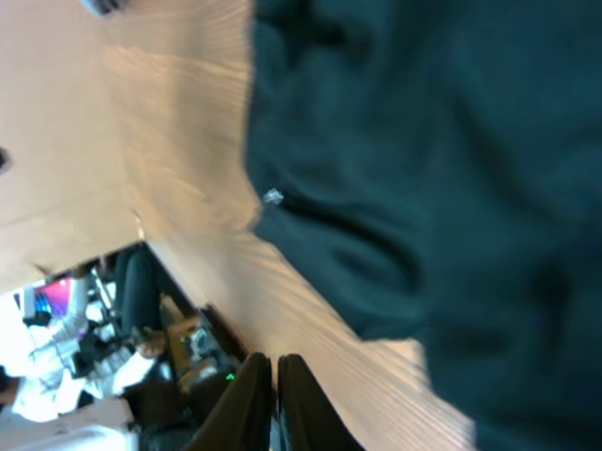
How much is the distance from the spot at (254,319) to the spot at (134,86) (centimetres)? 42.1 cm.
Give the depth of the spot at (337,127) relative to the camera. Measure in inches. 8.3 in.
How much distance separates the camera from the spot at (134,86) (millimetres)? 638 mm.
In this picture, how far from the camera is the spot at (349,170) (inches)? 8.3 in.
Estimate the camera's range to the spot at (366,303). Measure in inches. 9.2 in.
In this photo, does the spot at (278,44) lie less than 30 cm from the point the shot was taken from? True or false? True.
